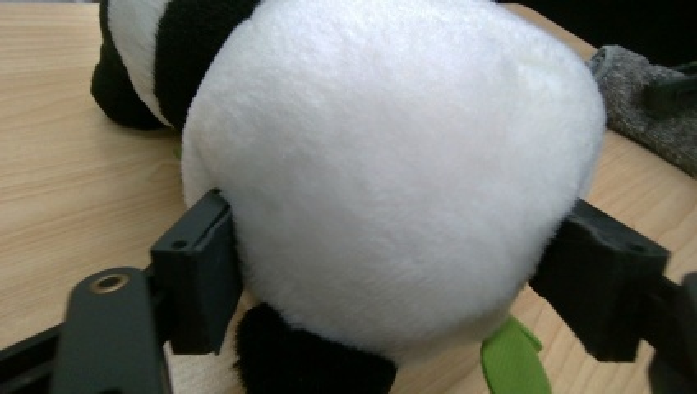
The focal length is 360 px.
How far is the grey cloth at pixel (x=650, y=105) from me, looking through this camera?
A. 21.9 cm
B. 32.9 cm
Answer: B. 32.9 cm
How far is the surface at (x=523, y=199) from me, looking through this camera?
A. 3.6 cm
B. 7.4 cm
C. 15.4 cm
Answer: B. 7.4 cm
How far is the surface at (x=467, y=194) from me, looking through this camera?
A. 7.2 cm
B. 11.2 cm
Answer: A. 7.2 cm
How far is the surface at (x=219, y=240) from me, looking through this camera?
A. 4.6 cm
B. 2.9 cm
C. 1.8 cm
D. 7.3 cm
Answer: D. 7.3 cm
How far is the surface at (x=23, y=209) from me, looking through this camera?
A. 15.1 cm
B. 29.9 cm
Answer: A. 15.1 cm
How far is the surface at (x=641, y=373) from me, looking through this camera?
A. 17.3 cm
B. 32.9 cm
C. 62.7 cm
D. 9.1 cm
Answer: A. 17.3 cm
